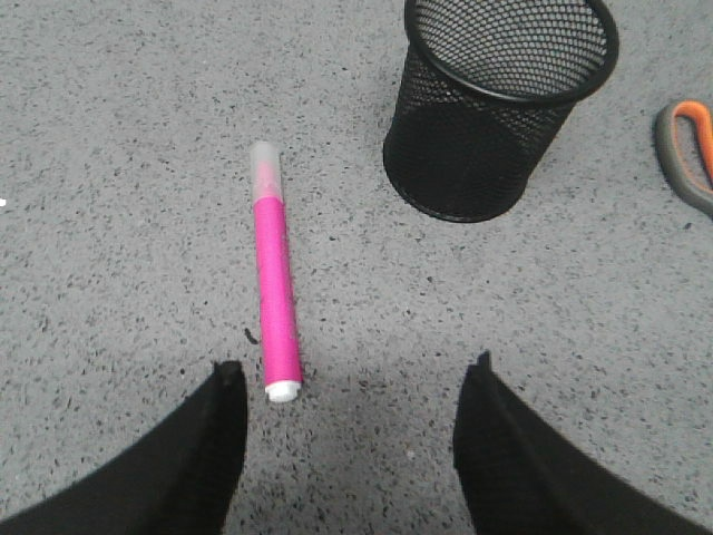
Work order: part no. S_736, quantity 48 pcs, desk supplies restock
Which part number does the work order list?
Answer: S_736
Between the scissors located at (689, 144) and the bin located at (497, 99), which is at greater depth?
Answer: The scissors is the more distant one.
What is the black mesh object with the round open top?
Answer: A pen holder cup
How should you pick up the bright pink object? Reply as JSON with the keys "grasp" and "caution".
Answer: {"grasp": "close the fingers across its narrow width, near the middle of its length", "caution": "grip gently so it doesn't roll or slip away"}
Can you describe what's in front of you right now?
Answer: I see a speckled grey surface with a pink marker lying on it and a black mesh cup standing beyond it. Part of a grey and orange handle, which looks like it belongs to scissors, shows at the right edge. My two dark gripper fingers reach in from the bottom.
